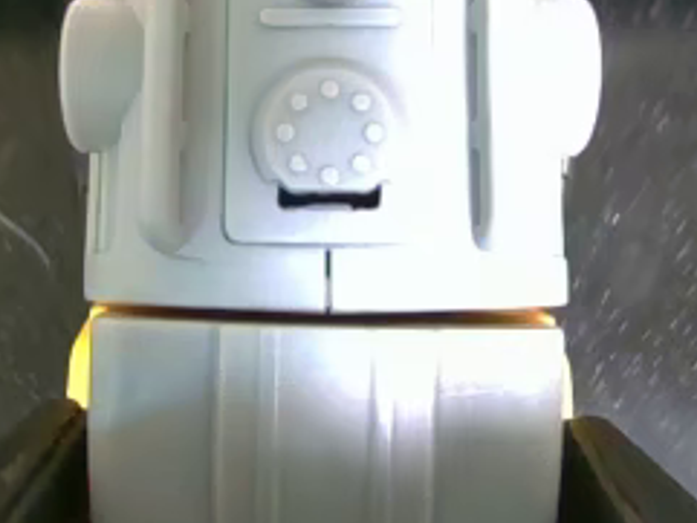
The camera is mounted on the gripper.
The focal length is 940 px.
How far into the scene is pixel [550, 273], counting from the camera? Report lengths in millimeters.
84 millimeters
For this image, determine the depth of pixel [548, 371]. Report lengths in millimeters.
85 millimeters
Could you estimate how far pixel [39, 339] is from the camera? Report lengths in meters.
0.203 meters
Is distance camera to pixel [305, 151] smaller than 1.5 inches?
nope
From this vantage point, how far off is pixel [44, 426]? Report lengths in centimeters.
8.8 centimeters
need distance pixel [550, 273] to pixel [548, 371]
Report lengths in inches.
0.3 inches
